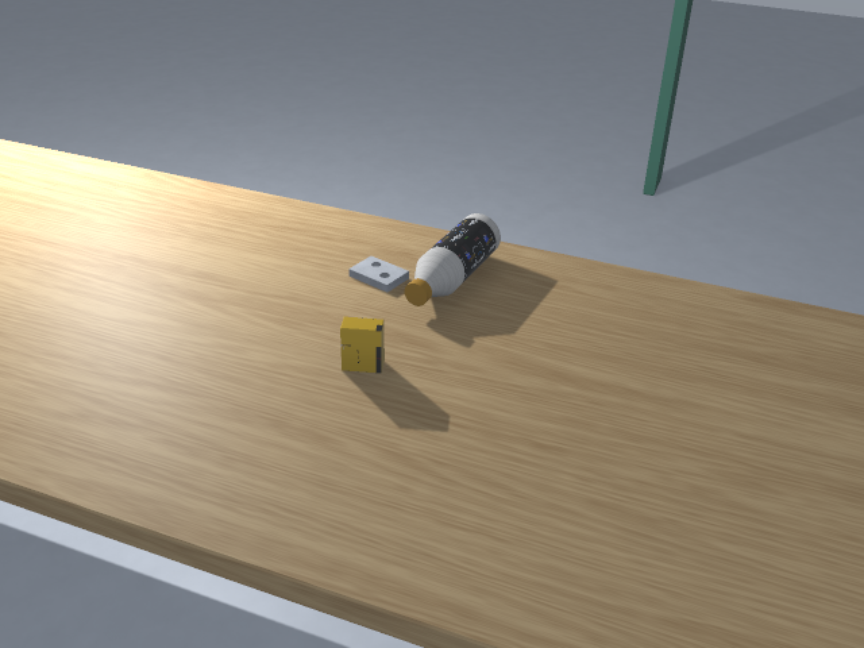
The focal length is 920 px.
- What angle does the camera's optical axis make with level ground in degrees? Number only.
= 34
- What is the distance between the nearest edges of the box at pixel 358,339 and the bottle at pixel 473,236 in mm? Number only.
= 97
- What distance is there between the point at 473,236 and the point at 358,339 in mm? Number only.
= 248
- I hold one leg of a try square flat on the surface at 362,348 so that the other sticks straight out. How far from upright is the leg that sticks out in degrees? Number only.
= 90
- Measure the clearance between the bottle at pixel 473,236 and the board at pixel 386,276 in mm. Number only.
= 23
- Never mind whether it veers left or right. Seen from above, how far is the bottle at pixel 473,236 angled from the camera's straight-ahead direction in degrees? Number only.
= 27
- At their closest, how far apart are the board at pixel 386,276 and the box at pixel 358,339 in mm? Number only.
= 143
